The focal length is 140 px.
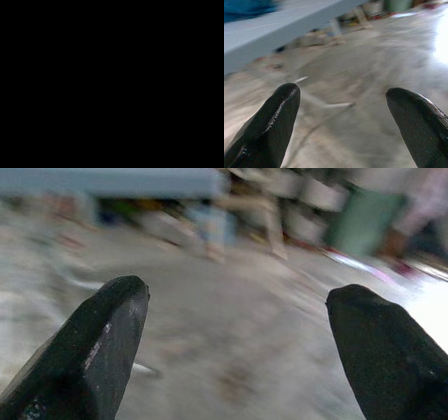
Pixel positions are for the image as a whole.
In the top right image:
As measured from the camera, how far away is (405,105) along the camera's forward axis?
0.08 m

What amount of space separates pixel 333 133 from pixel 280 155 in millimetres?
879

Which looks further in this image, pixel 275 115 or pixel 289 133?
pixel 289 133

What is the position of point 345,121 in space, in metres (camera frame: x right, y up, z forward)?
(0.043, -0.247, 0.950)

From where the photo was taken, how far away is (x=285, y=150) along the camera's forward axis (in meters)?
0.08

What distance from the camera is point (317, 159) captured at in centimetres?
81.7

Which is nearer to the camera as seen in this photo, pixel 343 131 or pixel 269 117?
pixel 269 117

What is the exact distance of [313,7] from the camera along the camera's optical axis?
41.4 cm

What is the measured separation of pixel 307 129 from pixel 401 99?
947mm

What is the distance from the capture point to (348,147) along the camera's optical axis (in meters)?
0.84

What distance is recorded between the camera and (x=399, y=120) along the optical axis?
0.09 m

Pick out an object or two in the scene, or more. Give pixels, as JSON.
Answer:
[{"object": "white hanger", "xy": [329, 105]}]

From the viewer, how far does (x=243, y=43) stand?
0.988ft

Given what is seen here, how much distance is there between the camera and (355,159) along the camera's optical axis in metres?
0.80

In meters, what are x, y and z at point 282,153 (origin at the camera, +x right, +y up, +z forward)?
(-0.030, -0.036, 0.074)

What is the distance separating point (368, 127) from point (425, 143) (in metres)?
0.89

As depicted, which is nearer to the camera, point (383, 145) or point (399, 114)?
point (399, 114)

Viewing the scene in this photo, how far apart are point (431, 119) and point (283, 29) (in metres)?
0.35
